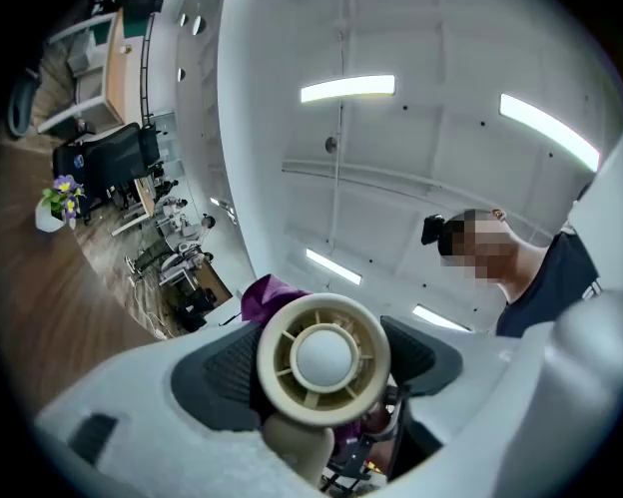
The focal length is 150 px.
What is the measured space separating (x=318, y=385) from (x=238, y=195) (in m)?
3.070

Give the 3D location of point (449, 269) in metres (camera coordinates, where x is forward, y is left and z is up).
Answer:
(1.835, -2.159, -0.338)

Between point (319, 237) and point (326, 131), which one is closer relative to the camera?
point (326, 131)

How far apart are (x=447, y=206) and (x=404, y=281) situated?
4.816 feet

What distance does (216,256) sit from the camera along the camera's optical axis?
4853 millimetres

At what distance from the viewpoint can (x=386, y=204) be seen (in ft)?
7.066

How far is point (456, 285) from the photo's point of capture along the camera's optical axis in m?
1.818

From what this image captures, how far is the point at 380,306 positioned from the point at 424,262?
142.3 centimetres

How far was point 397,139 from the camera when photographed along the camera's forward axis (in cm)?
167.7

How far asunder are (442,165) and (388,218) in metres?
1.118

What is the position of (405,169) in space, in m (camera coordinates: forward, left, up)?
(1.790, -1.346, 1.154)

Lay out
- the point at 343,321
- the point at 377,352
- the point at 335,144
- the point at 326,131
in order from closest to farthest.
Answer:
the point at 377,352 → the point at 343,321 → the point at 335,144 → the point at 326,131

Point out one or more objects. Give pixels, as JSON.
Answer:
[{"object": "fan", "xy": [323, 362]}]

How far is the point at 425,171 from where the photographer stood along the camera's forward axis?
5.290 feet

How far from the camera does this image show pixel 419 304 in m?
1.846

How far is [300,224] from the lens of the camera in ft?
12.220

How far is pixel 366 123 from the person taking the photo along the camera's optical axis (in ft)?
5.997

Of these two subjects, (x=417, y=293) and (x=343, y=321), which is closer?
(x=343, y=321)
